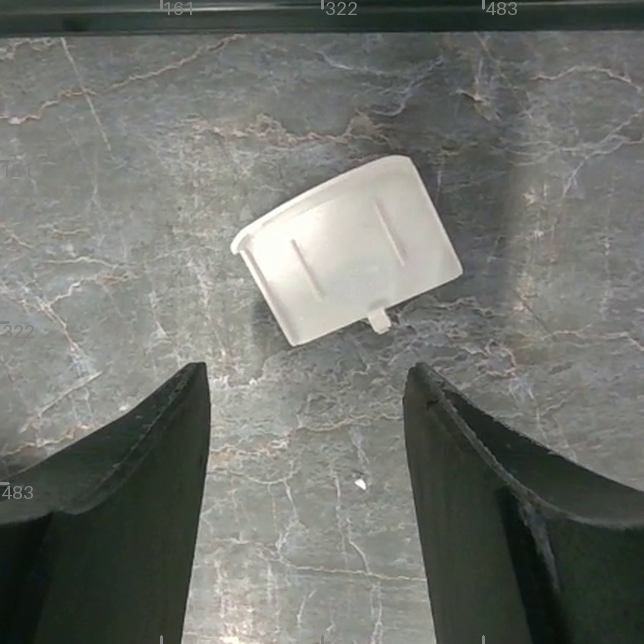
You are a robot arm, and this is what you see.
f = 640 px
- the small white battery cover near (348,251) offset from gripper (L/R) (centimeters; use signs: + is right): 1.0
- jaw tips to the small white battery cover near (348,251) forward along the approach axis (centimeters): 2.8
